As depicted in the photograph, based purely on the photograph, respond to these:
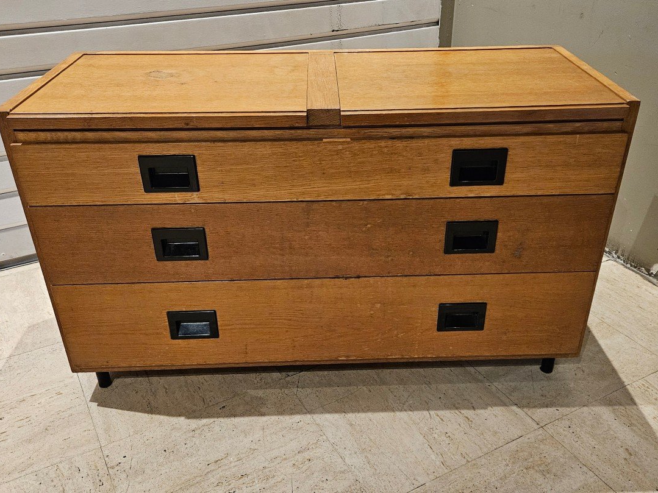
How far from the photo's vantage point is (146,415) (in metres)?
1.46

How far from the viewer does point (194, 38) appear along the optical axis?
2.09 metres

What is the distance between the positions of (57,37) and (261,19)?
2.44 ft

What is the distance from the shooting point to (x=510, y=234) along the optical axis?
1333mm

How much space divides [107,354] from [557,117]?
1.25 metres

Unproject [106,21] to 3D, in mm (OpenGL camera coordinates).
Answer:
(-800, 811, -1960)

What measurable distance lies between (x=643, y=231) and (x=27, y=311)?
2183mm

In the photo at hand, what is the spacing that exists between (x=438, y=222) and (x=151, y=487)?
3.02 feet

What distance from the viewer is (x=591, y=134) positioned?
1231 mm

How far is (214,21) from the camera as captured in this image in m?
2.09

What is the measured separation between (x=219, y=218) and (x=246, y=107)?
266mm

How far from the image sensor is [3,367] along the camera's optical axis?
1648mm

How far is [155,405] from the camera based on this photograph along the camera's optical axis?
58.9 inches

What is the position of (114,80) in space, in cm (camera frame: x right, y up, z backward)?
(-54, 42, -137)

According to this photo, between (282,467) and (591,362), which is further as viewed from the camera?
(591,362)

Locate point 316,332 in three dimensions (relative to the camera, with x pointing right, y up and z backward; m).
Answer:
(-0.03, -0.23, -1.45)

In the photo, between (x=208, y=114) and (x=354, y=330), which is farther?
(x=354, y=330)

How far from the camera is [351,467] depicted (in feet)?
4.32

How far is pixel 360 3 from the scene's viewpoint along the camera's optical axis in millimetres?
2314

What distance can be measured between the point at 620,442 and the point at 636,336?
1.52 ft
